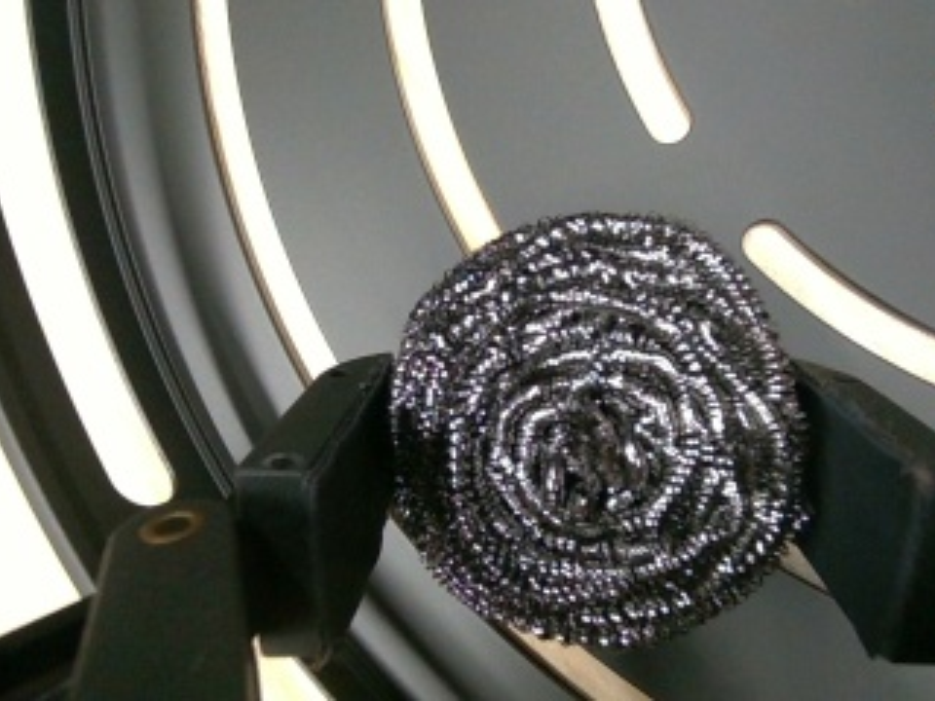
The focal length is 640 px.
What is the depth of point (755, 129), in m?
0.116
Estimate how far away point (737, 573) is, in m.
0.069
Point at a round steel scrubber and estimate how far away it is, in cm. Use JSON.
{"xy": [600, 419], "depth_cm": 6.7}
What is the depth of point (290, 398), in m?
0.127
